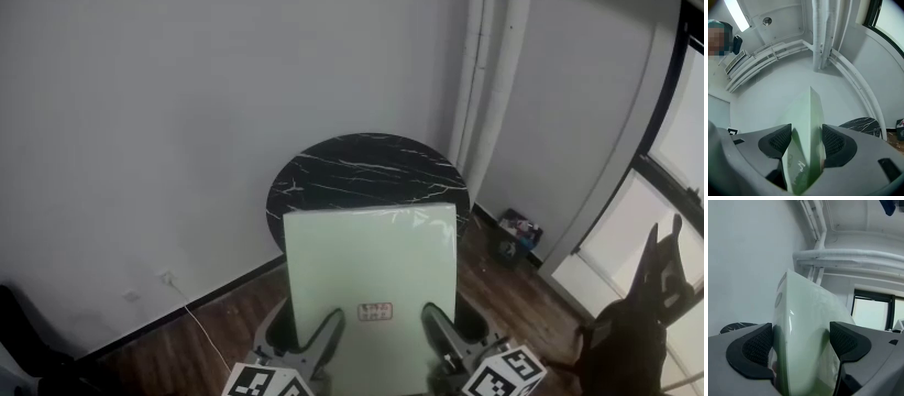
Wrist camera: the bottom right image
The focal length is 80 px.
How far apart are the point at x=770, y=294 and the point at x=848, y=289 in real space, point to point? Report lengths in millimeters. -> 1307 mm
Let me know the depth of the point at x=770, y=294. Report lengths in millimeters. -> 1025 mm
Is the point at x=848, y=289 nearer to the camera than the point at x=735, y=293, or the other way round? -> the point at x=735, y=293
What's the z-distance of the point at x=806, y=227 from the camera? Report lengths in millimeters. -> 1340 mm
What's the range from the camera to the point at x=747, y=229? Report lengths in millimeters. -> 453 mm
